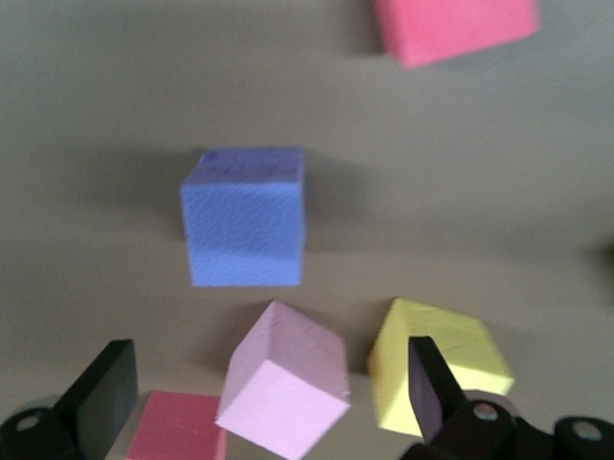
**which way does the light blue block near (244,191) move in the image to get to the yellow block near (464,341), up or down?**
down

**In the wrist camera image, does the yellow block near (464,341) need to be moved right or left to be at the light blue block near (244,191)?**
left

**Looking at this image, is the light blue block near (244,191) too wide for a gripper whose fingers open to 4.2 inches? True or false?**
False

